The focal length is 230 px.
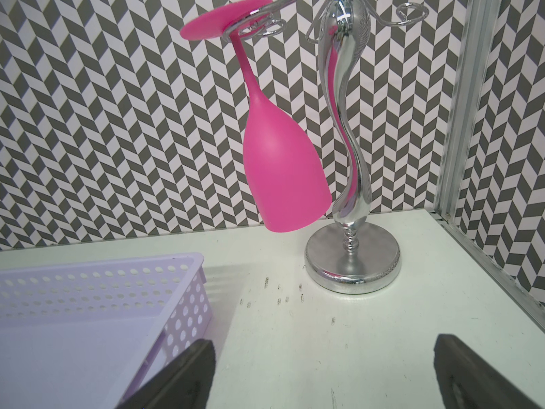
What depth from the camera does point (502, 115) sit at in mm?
310

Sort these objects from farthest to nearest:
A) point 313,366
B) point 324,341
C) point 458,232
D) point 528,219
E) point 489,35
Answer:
1. point 458,232
2. point 489,35
3. point 528,219
4. point 324,341
5. point 313,366

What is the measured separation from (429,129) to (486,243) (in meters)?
0.226

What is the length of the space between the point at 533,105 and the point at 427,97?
15.5cm

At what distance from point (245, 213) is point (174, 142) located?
0.595ft

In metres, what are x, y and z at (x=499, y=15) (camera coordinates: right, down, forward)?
(0.347, -0.273, 0.306)

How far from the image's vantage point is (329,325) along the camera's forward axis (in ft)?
0.841

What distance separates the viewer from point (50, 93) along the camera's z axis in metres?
0.460

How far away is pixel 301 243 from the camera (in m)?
0.404

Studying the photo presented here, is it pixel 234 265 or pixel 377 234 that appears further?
pixel 234 265

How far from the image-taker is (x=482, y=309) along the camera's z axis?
226 mm

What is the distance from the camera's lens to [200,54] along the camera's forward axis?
41.5 cm

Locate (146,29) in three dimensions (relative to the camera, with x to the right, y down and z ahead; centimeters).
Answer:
(-19.1, -25.4, 40.8)

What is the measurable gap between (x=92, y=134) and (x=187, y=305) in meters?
0.400

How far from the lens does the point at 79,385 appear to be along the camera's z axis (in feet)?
0.856

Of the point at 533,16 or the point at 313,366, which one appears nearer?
the point at 313,366

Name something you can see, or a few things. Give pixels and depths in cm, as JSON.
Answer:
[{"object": "basket", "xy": [82, 280], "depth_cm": 31.0}, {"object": "pink goblet", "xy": [281, 169], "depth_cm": 21.4}]

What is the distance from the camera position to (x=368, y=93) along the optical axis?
15.48 inches
